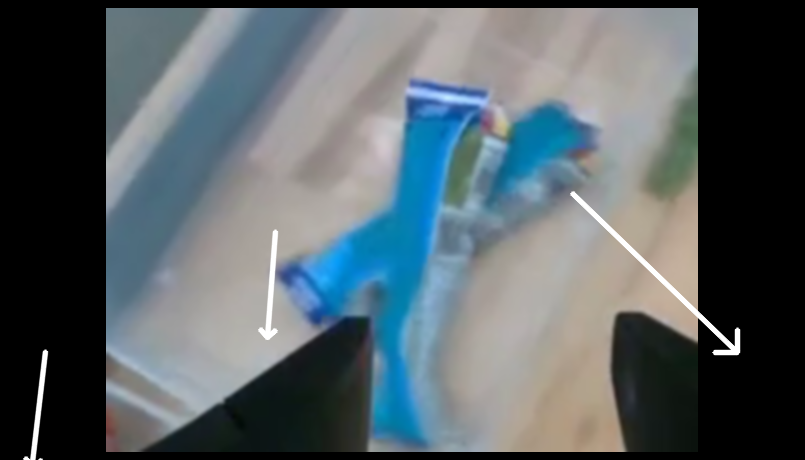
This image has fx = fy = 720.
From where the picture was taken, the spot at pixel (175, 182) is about 12 inches away.
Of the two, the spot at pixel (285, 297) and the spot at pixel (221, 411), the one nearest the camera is the spot at pixel (221, 411).
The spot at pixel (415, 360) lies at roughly 11 inches from the camera.
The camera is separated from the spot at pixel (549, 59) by 12 inches.
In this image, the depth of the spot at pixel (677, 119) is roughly 12 inches.
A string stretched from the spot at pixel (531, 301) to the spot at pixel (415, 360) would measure 2 inches.
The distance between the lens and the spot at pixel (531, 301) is 11 inches.
